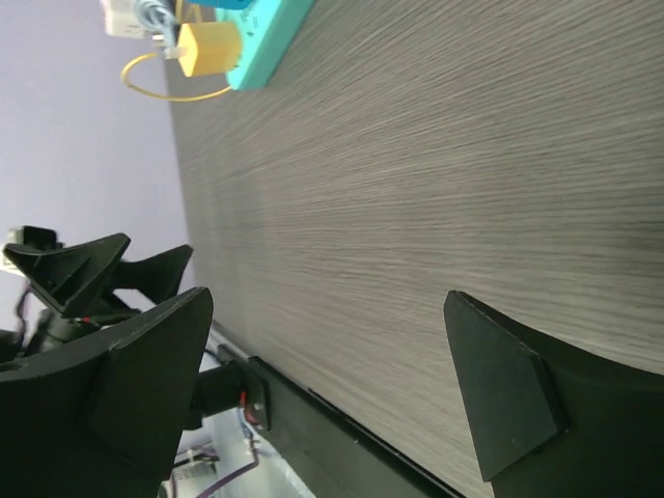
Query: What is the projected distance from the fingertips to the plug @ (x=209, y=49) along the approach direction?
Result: 254 mm
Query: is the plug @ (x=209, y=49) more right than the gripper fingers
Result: No
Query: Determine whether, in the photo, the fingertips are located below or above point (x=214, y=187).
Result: Below
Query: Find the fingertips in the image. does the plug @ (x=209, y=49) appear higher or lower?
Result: Higher
